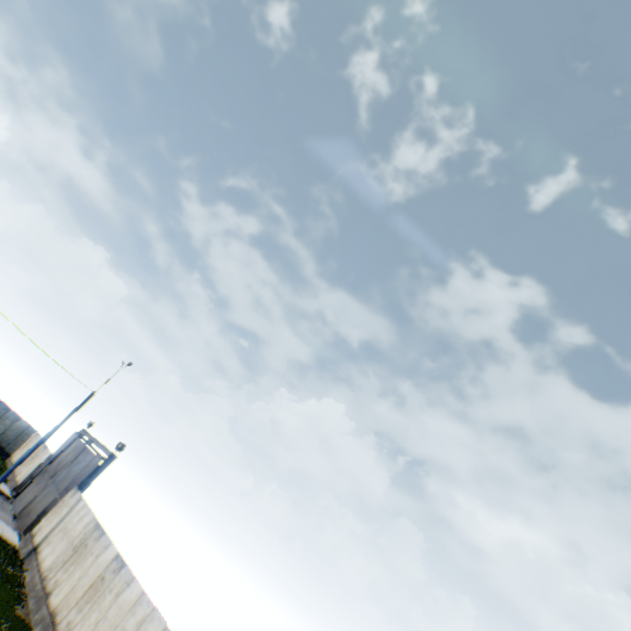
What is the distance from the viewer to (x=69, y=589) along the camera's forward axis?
65.2 ft

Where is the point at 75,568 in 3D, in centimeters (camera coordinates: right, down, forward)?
(-1031, 1053, 2091)

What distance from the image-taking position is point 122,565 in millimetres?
18732

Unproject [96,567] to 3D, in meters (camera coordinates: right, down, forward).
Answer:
(-8.97, 9.97, 19.91)

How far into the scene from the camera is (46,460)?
3709 centimetres

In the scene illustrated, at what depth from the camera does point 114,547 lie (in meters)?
20.2

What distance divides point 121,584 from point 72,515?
9645 millimetres

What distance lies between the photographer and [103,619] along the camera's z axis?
17.0m

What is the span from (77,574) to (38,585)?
292 cm

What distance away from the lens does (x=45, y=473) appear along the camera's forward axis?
3509cm

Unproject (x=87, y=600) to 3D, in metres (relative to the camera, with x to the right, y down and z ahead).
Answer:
(-8.54, 10.40, 18.43)

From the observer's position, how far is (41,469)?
119 ft

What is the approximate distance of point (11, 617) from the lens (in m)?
18.6

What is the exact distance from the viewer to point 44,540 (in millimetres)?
25249
